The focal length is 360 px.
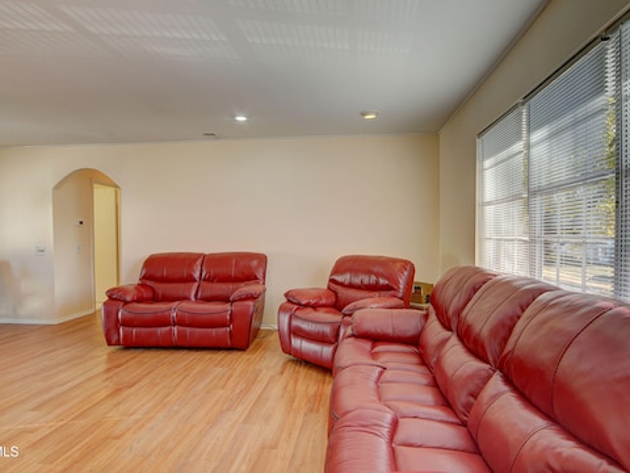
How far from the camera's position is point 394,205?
178 inches

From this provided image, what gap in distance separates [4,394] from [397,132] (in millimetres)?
4520

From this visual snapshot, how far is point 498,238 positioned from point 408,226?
179 centimetres

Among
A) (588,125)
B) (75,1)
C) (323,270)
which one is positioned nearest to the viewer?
(588,125)

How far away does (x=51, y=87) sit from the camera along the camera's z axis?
3.00 meters

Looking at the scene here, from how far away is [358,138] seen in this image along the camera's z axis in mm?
4559

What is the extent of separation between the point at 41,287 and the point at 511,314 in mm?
5957

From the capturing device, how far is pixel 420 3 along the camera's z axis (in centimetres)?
186

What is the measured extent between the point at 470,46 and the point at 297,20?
3.75 ft

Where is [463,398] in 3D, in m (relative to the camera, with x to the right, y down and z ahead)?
(0.64, 0.69, 1.49)

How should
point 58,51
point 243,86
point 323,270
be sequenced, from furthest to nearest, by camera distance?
point 323,270
point 243,86
point 58,51

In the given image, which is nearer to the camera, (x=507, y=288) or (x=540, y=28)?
(x=507, y=288)

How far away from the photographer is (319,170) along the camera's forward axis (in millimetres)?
4626

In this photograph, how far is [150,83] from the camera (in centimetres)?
292

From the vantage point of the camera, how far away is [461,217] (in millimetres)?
3495

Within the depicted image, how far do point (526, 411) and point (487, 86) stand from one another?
98.4 inches

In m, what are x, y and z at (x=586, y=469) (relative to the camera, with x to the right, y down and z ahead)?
(0.65, 0.56, 0.83)

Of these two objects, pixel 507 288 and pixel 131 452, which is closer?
pixel 507 288

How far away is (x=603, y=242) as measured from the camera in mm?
1511

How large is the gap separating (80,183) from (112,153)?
106 centimetres

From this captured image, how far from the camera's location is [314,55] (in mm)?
2428

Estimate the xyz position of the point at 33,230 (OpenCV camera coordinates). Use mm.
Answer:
(-3945, -83, 5160)

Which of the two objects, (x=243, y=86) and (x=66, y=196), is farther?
(x=66, y=196)
